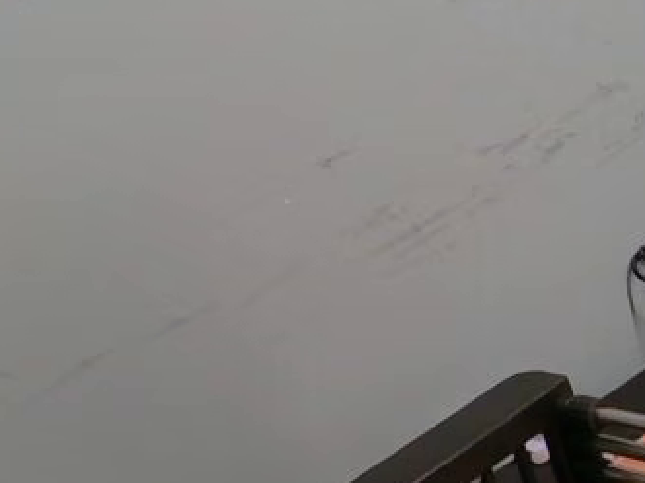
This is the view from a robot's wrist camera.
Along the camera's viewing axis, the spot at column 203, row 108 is 42.1 cm out.
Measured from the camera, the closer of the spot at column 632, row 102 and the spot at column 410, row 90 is the spot at column 410, row 90.
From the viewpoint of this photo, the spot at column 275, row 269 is 46.8 cm away.
